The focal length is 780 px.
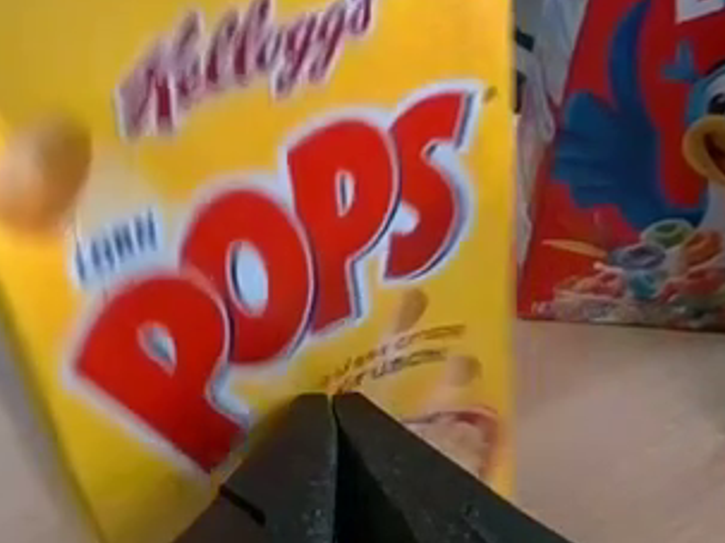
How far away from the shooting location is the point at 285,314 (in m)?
0.097

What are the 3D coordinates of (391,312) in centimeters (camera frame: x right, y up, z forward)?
(0.4, -0.6, 10.5)

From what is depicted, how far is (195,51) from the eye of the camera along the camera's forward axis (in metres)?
0.078

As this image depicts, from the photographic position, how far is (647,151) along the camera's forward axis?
16.9 centimetres

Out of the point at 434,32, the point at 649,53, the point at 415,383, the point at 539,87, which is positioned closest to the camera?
the point at 434,32

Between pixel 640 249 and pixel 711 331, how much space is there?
0.034 metres

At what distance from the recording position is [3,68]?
0.069 metres

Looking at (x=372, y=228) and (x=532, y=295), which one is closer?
(x=372, y=228)

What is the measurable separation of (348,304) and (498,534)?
41 millimetres

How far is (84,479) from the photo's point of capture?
93 mm

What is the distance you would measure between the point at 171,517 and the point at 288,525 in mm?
41

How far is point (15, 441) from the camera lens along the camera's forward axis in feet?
0.550

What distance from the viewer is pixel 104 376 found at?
0.088 meters

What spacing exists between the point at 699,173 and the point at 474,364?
3.24 inches

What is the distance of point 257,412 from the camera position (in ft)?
0.333

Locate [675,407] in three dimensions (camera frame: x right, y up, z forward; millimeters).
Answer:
(71, -31, 186)

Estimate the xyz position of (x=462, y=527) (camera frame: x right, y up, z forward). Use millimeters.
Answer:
(8, -22, 68)

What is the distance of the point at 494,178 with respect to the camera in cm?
10.6

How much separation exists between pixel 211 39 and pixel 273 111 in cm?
1.1

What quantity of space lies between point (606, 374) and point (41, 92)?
0.156m

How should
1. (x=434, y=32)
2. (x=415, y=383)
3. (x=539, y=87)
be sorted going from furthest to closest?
(x=539, y=87)
(x=415, y=383)
(x=434, y=32)

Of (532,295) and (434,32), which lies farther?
(532,295)

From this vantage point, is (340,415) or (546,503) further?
(546,503)
